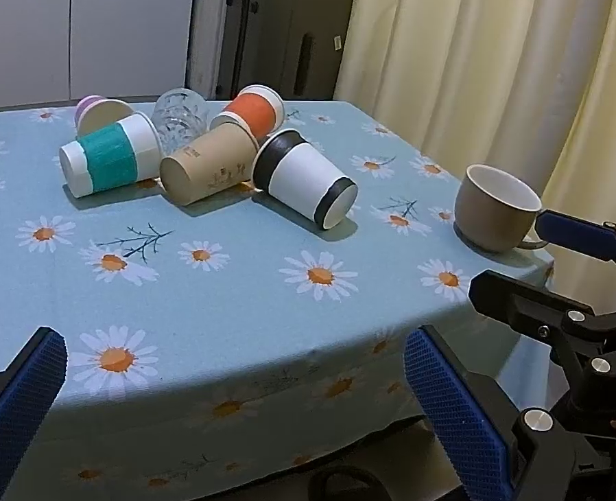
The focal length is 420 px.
**Question:** Measure the beige mug @ column 497, row 207 to the pink cup @ column 103, row 111, straight line. Reply in plain English.
**Answer:** roughly 17.1 in

**Question:** Which has the lower depth value, the blue daisy cloth @ column 31, row 289 or the pink cup @ column 103, row 111? Reply in plain English.
**Answer:** The blue daisy cloth is closer.

**Question:** Work out which of the suitcase @ column 285, row 42 and the brown cup @ column 209, row 171 is closer to the camera. Reply in plain English.
**Answer:** That would be the brown cup.

**Question:** Is the separation between the teal-banded cup @ column 110, row 159 and the camera under 20 in?
**Answer:** yes

**Question:** What's the camera depth reading for the orange cup @ column 254, row 110? Reply in plain English.
**Answer:** Roughly 20.0 in from the viewpoint.

**Question:** Between the spot at pixel column 601, row 207 and the spot at pixel column 200, row 473, what's closest to the camera? Reply in plain English.
**Answer:** That would be the spot at pixel column 200, row 473.

**Question:** Compared to the spot at pixel column 446, row 301, how much farther from the lens is the spot at pixel column 593, row 90? Reply in plain English.
**Answer:** Just about 14.3 in.

**Question:** From this vantage point, how far off is the beige mug @ column 497, row 207? Reply in plain English.
**Answer:** 16.4 in.

